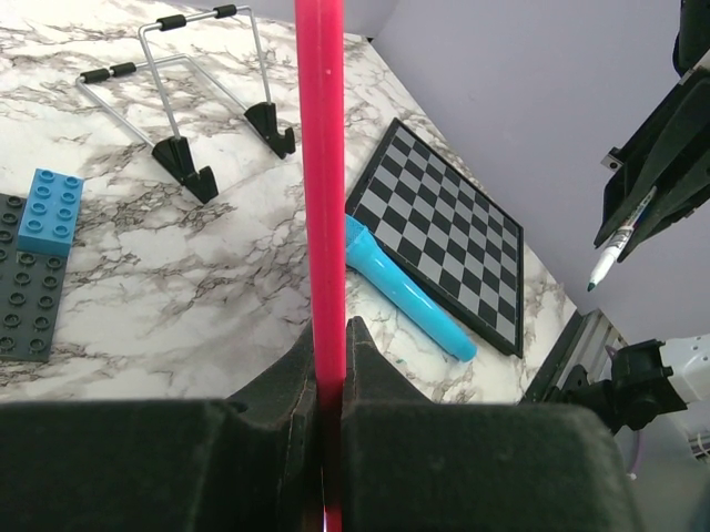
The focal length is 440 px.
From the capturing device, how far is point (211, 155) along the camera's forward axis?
0.48m

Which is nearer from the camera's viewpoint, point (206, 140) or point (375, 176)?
point (206, 140)

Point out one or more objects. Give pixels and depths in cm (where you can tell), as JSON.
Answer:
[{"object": "blue brick", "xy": [50, 211], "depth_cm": 31.8}, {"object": "grey baseplate", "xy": [28, 299], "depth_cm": 29.7}, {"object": "wire stand", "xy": [171, 159]}, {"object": "pink bar", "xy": [320, 166], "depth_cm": 6.8}]

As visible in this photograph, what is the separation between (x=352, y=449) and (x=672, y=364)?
0.62 metres

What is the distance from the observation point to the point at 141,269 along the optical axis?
36.6 centimetres

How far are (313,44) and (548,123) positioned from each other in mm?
859

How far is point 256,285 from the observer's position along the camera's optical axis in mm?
426

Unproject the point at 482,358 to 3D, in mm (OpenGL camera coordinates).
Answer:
(164, -116, -574)

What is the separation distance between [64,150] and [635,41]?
812 millimetres

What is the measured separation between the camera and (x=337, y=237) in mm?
75

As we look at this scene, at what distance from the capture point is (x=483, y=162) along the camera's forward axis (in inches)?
35.30

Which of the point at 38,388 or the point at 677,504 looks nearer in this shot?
the point at 38,388

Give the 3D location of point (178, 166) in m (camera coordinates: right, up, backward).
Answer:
(-0.176, 0.102, -0.423)

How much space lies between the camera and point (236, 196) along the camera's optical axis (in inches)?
18.54

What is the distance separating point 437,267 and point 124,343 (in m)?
0.39

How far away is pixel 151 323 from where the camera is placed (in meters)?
0.35

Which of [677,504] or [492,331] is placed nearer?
[492,331]

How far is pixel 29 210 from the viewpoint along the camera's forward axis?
309mm
